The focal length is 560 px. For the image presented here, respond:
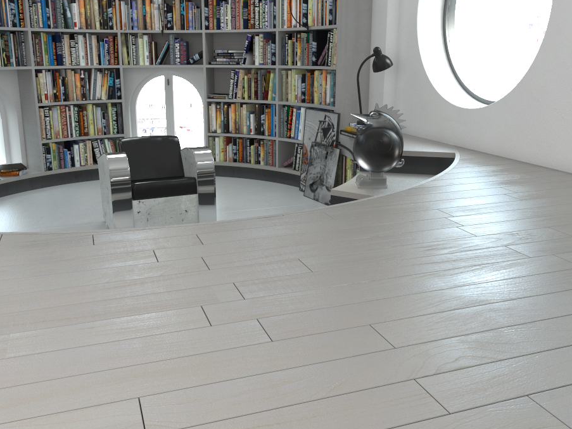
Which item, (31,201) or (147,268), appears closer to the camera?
(147,268)

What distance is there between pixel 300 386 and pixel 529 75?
10.3ft

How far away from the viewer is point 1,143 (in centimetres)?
1500

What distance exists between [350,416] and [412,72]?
13.8 feet

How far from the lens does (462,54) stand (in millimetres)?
21397

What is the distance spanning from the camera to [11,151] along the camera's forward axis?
241 inches

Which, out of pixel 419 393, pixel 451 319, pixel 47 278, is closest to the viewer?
pixel 419 393

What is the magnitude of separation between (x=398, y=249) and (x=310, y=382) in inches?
36.9

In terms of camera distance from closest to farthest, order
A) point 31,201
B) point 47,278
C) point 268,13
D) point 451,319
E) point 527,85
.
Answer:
point 451,319 < point 47,278 < point 527,85 < point 31,201 < point 268,13

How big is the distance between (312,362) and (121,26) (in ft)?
18.6

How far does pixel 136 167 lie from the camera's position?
4.63 m

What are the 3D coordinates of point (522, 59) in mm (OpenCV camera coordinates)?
(9002, -5879, 21317)

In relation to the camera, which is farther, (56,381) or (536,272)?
(536,272)

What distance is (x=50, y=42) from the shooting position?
5788 millimetres

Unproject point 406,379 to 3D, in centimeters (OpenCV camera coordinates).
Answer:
(27, 36, 127)

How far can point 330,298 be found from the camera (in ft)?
5.48

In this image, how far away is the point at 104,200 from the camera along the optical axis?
4568mm

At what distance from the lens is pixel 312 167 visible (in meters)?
5.57

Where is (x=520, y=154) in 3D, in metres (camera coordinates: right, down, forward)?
(1.58, -0.40, 3.80)

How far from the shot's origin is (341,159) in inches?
212

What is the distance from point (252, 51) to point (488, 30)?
2735 centimetres

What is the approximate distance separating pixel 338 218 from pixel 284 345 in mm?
1128

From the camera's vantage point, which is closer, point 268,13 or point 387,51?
point 387,51
